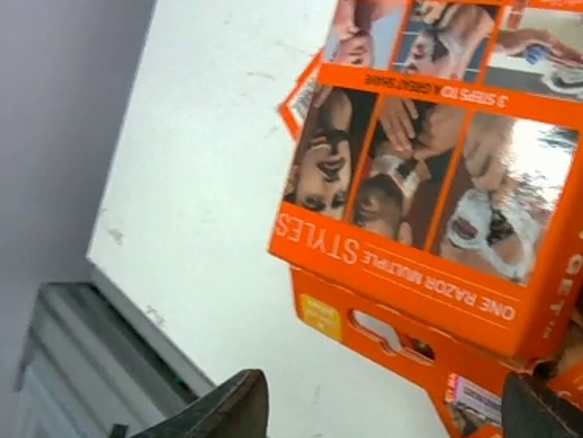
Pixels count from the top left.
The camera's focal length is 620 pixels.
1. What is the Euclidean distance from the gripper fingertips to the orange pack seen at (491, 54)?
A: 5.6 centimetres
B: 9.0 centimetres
B
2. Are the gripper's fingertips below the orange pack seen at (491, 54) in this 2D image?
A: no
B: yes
B
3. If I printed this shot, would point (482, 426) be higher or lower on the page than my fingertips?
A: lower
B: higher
A
